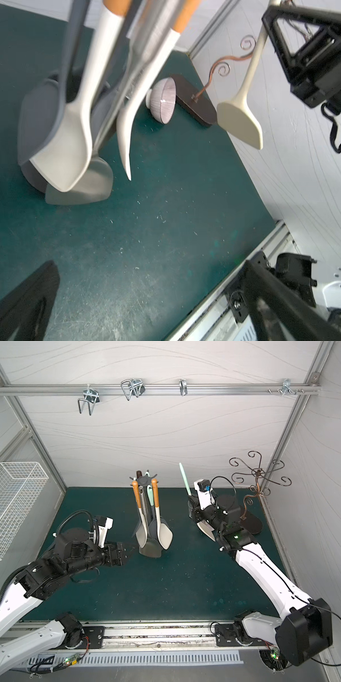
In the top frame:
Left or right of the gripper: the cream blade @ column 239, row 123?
Right.
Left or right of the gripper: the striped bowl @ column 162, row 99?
Right.
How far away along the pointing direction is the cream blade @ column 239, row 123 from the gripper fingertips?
Around 22.8 cm forward.
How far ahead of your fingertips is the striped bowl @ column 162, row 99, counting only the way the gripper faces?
43.7 cm ahead.
